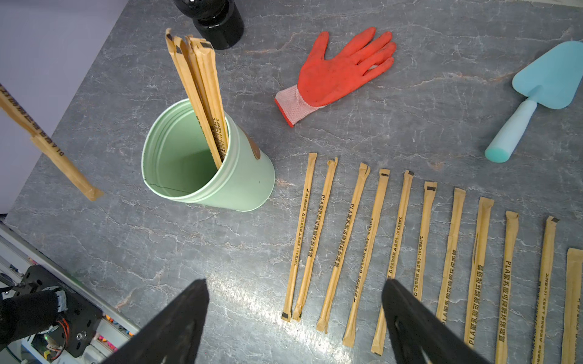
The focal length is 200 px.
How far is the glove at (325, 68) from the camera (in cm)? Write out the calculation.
Actual span ≈ 22.0 cm
Edges: (275, 99), (388, 31)
Span in pixels = √((388 − 275)² + (99 − 31)²) = 132 px
Depth = focal length × actual span / span in pixels = 200 × 22.0 / 132 = 33.3 cm
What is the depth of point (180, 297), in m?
0.082
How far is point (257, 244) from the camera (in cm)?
33.2
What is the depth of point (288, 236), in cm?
32.5
